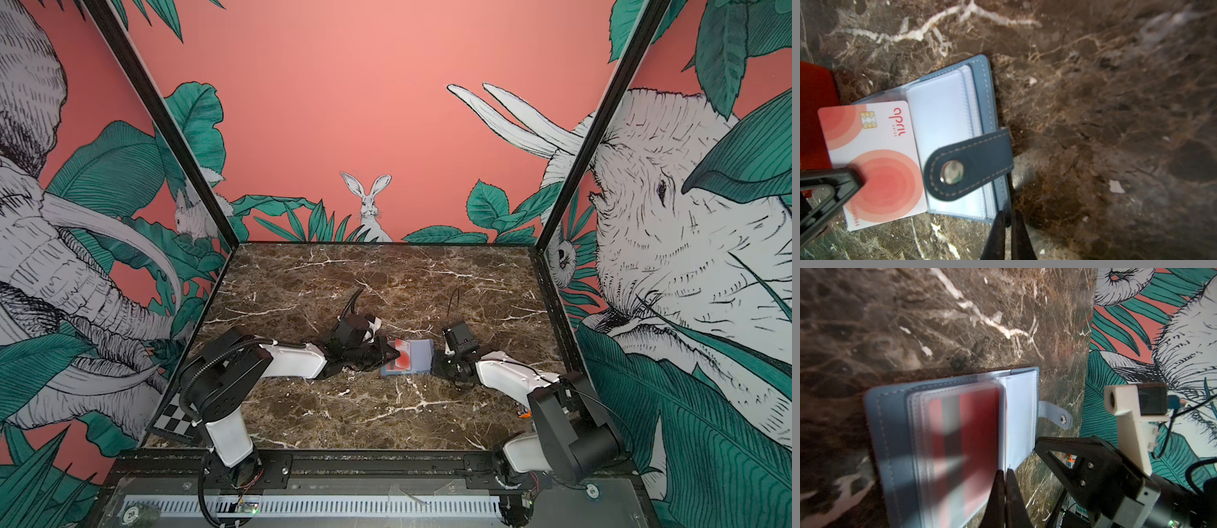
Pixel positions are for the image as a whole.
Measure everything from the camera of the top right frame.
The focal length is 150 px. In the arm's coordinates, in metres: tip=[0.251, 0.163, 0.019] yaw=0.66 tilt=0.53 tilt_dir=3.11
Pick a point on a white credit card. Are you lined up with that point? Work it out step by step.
White credit card: at (890, 146)
Going straight down, the gripper lands at: (1009, 210)
Offset right in the image ~ -0.090 m
Offset up in the image ~ 0.039 m
Image right, in the arm's axes = (cos(yaw), sin(yaw)) = (cos(0.66), sin(0.66)) = (0.790, 0.613)
Image up, in the arm's axes = (-sin(yaw), cos(yaw)) = (-0.613, 0.790)
Move = offset right * image right + offset up * image up = -0.090 * (0.790, 0.613) + 0.039 * (-0.613, 0.790) = (-0.095, -0.024) m
New position = tip + move = (0.251, 0.163) + (-0.095, -0.024) = (0.156, 0.139) m
Length of the move = sqrt((-0.095)**2 + (-0.024)**2) = 0.098 m
Lined up (within 0.02 m)? 0.098 >= 0.02, so no
